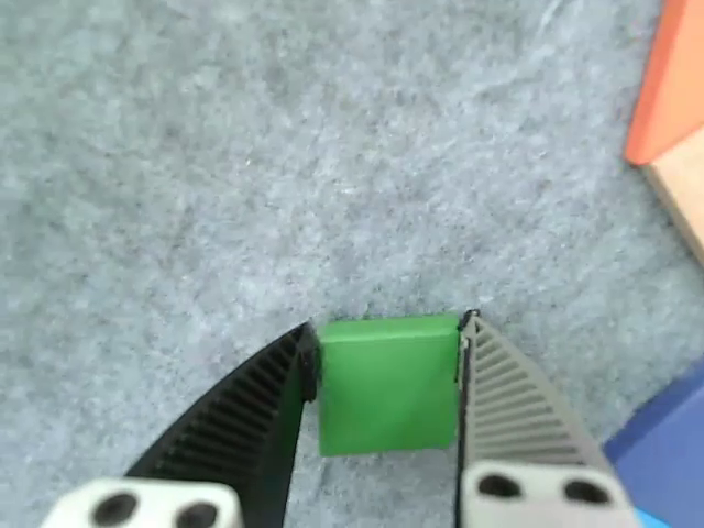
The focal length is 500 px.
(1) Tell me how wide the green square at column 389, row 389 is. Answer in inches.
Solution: 1.3 in
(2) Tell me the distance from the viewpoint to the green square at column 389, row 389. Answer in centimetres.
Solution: 12.5 cm
